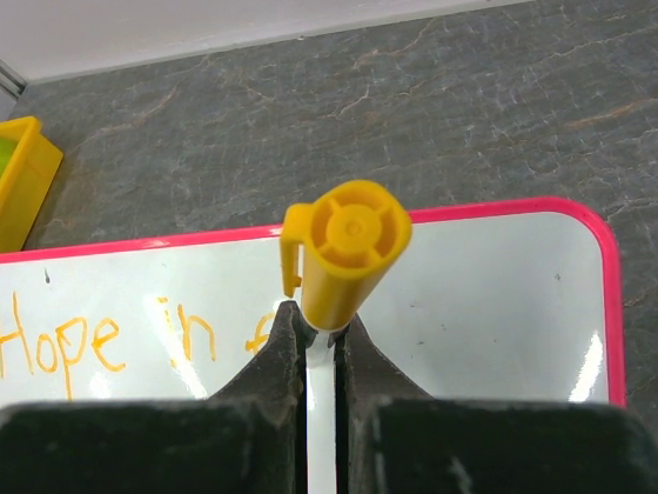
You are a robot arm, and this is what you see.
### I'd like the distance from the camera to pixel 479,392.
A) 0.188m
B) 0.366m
A) 0.188m

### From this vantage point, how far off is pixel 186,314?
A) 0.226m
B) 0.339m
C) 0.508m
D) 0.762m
A) 0.226m

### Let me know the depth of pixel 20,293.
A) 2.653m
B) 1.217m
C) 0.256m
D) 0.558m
C) 0.256m

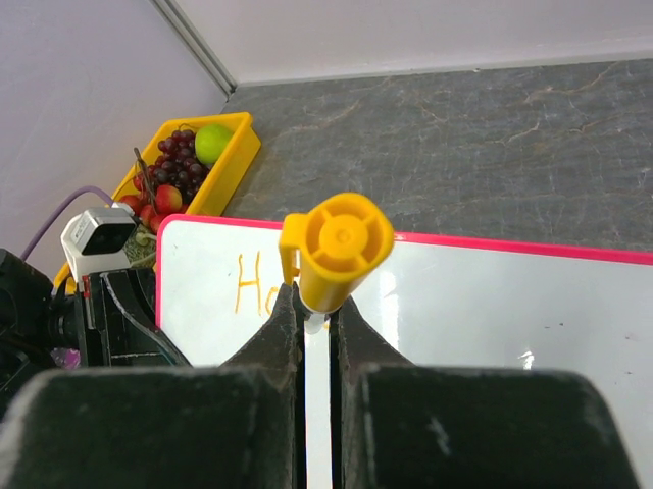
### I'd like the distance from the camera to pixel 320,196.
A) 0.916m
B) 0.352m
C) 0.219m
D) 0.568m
D) 0.568m

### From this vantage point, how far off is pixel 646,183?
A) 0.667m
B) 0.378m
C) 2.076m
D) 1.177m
B) 0.378m

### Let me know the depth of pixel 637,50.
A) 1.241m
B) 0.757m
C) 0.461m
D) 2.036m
C) 0.461m

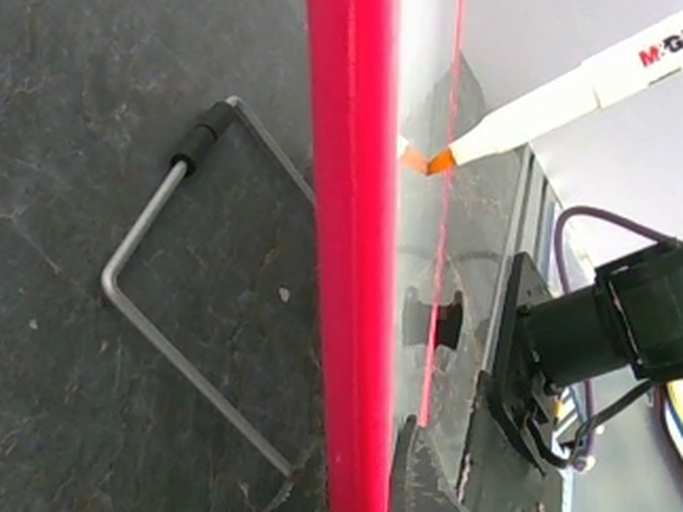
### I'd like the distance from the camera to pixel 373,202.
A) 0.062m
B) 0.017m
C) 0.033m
A) 0.062m

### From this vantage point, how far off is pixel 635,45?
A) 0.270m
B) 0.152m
B) 0.152m

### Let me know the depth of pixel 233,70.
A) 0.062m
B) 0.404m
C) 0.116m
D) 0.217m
B) 0.404m

